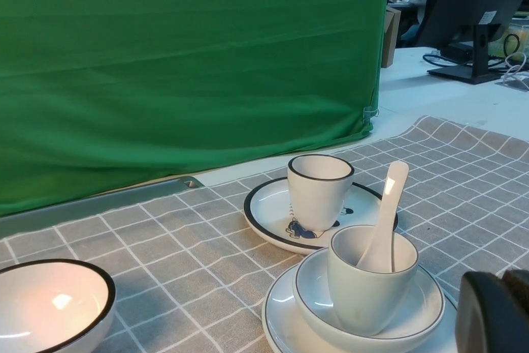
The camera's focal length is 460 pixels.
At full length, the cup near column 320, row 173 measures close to 9.2 centimeters.
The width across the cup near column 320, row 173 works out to 6.4 centimeters.
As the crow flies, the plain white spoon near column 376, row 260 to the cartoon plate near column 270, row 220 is 20.0 centimeters.
